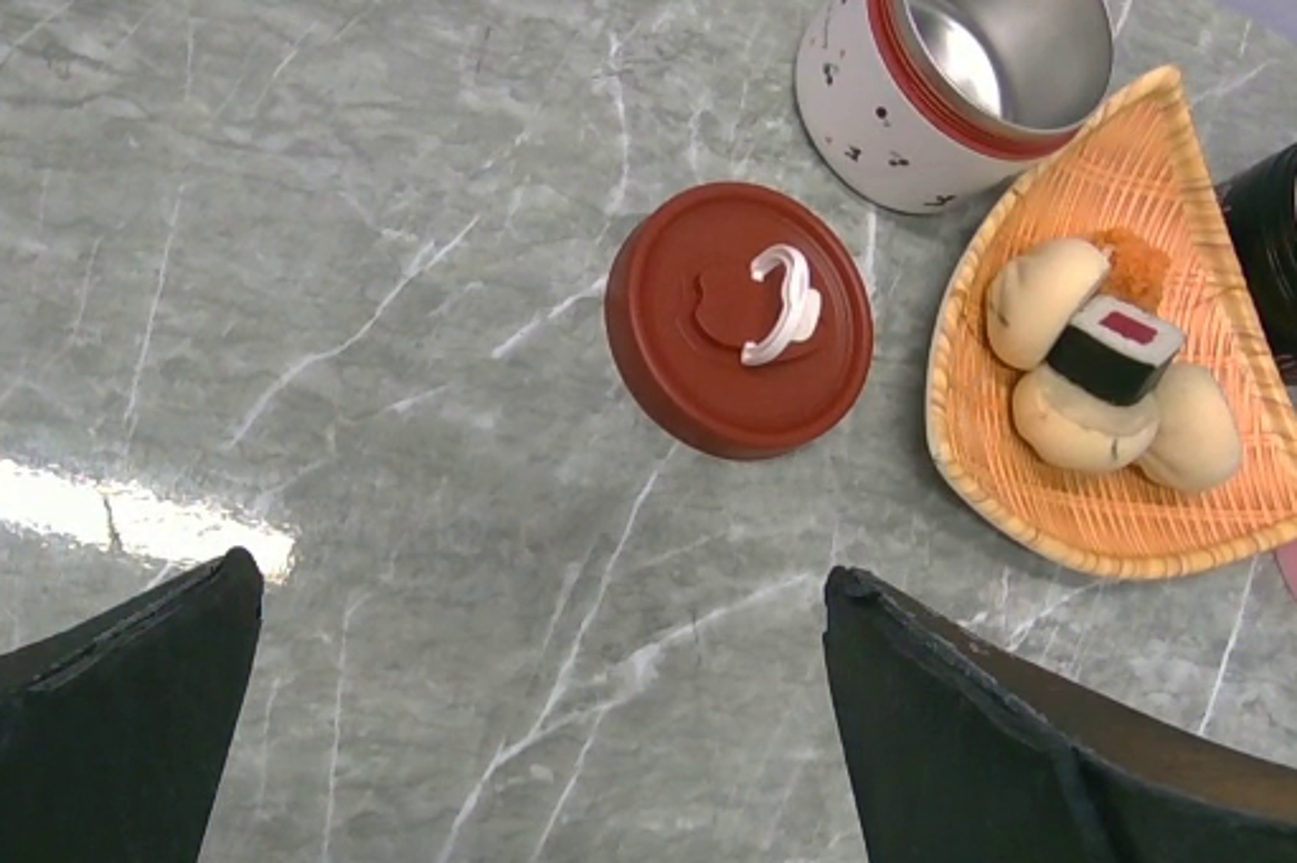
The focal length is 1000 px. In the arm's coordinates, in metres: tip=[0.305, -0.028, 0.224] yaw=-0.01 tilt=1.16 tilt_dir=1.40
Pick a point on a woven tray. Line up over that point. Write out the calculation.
Woven tray: pixel (1130, 173)
Where the gripper would land: (348, 655)
Gap right in the image ≈ 0.339 m
Gap up in the image ≈ 0.231 m
Image right, in the arm's axes = (cos(yaw), sin(yaw)) = (cos(-0.01), sin(-0.01)) = (1.000, -0.010)
Image up, in the arm's axes = (-sin(yaw), cos(yaw)) = (0.010, 1.000)
Move = gap right × image right + gap up × image up = 0.339 × (1.000, -0.010) + 0.231 × (0.010, 1.000) = (0.341, 0.228) m
Goal = tip + move = (0.305, -0.028) + (0.341, 0.228) = (0.646, 0.200) m
Distance to move = √(0.341² + 0.228²) = 0.410 m
Lined up already (within 0.02 m)? 0.410 ≥ 0.02, so no
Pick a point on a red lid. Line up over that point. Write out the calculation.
Red lid: pixel (686, 305)
Where the gripper would land: (348, 655)
Gap right in the image ≈ 0.120 m
Gap up in the image ≈ 0.140 m
Image right, in the arm's axes = (cos(yaw), sin(yaw)) = (cos(-0.01), sin(-0.01)) = (1.000, -0.010)
Image up, in the arm's axes = (-sin(yaw), cos(yaw)) = (0.010, 1.000)
Move = gap right × image right + gap up × image up = 0.120 × (1.000, -0.010) + 0.140 × (0.010, 1.000) = (0.121, 0.139) m
Goal = tip + move = (0.305, -0.028) + (0.121, 0.139) = (0.426, 0.111) m
Distance to move = √(0.121² + 0.139²) = 0.184 m
Lined up already (within 0.02 m)? 0.184 ≥ 0.02, so no
